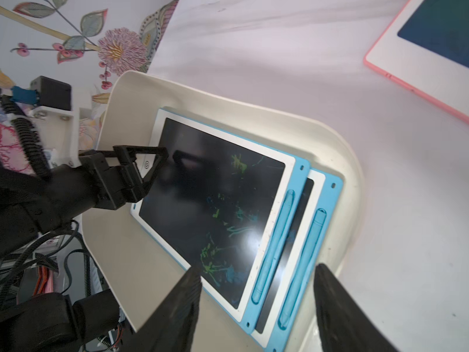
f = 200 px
remaining TCP advance to the tablet near 460,50 (inches)?
=> Roughly 4.5 inches.
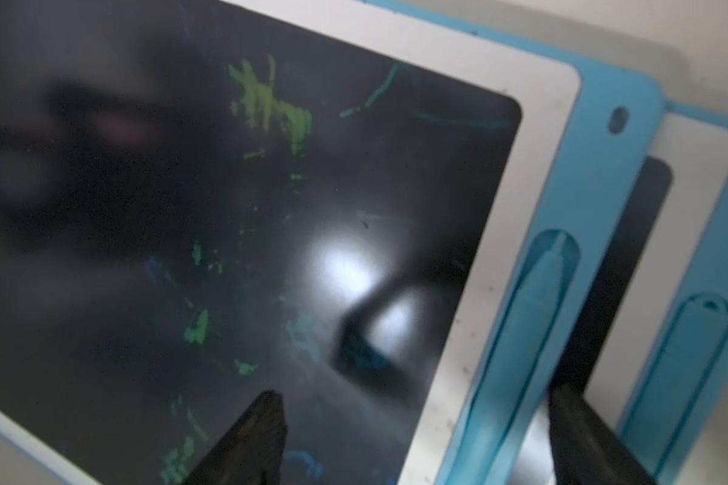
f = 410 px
remaining TCP advance to the tablet near 199,178 (inches)?
=> Roughly 1.5 inches.
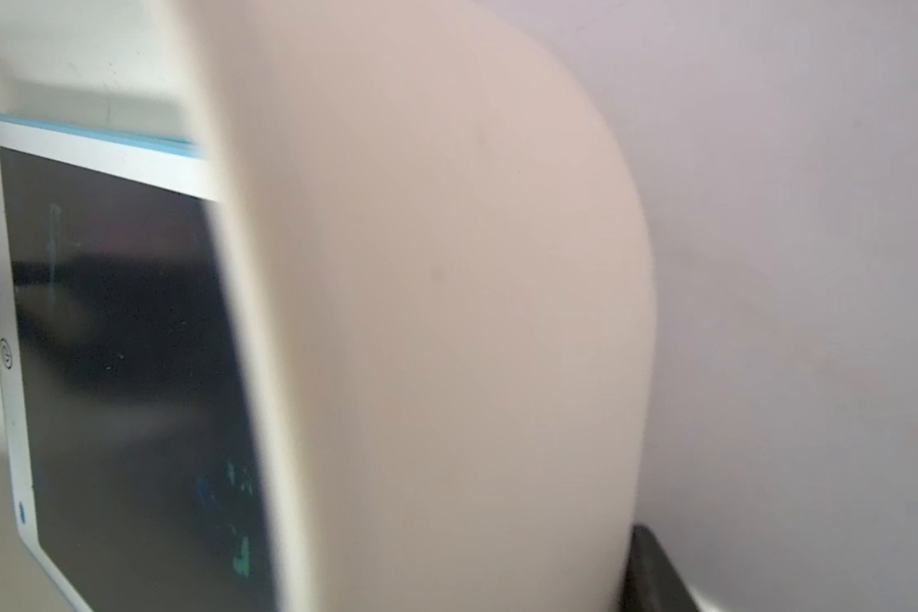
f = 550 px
remaining TCP advance to the tablet (inches)?
=> Roughly 2.8 inches.
